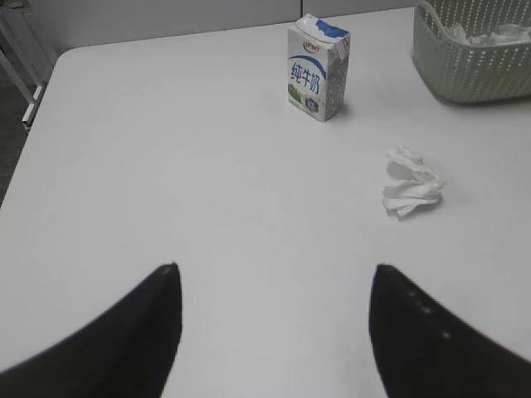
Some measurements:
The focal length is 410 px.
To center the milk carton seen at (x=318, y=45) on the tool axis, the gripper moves 0.050 m to the right and 0.056 m up.
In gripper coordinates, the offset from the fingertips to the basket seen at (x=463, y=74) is 0.213 m to the right, 0.024 m up and 0.368 m forward.
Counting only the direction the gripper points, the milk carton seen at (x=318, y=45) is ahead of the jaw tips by 0.348 m.
